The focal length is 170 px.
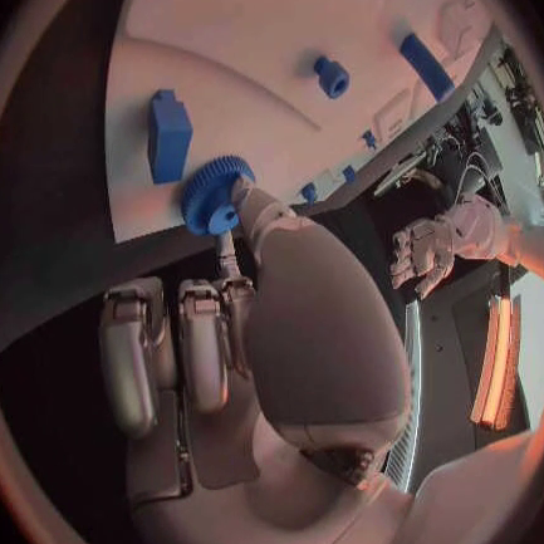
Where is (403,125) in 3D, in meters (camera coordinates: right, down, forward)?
(0.223, -0.194, 0.191)

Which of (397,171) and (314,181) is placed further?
(397,171)

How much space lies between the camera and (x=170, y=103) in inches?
1.80

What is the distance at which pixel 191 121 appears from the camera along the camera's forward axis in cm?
6.4

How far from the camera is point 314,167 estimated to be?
20.0cm

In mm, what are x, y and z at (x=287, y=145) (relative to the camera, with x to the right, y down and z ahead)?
(13, -86, 128)

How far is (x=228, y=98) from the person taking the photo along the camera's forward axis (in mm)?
64

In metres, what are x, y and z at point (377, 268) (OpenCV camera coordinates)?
(1.082, -0.024, 1.555)

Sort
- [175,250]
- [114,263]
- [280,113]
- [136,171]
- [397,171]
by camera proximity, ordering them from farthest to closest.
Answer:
1. [397,171]
2. [175,250]
3. [114,263]
4. [280,113]
5. [136,171]

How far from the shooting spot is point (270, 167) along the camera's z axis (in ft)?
0.486

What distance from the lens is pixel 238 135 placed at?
9.1cm

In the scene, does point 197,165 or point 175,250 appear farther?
point 175,250

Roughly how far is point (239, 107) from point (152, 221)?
0.097m

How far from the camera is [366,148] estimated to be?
230 mm

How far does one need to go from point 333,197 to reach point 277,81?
444 millimetres

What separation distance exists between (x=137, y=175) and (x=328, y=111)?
0.458 ft

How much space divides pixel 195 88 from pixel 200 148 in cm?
3.5

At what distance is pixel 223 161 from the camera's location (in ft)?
0.341

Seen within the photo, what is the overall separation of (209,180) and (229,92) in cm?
5.2

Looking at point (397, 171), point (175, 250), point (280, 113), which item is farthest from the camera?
point (397, 171)

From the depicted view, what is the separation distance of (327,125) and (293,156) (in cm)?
4.1

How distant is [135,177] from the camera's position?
70 mm
